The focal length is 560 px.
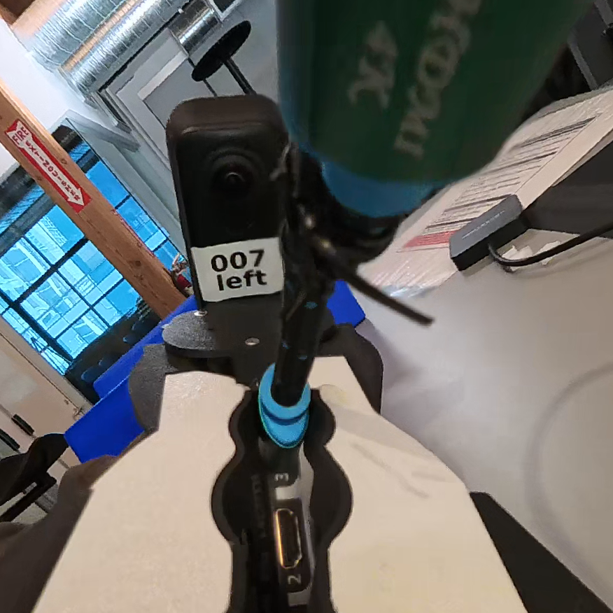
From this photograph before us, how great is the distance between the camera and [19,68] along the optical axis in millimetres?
4142

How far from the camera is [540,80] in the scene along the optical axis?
0.213ft

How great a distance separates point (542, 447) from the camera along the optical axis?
22.8 centimetres

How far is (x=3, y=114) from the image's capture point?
2.85 meters

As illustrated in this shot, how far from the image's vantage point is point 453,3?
0.176ft

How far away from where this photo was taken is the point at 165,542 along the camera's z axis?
7.8 cm

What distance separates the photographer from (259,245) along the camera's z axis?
0.826 ft

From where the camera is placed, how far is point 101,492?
88mm

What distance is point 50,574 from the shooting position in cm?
7.1
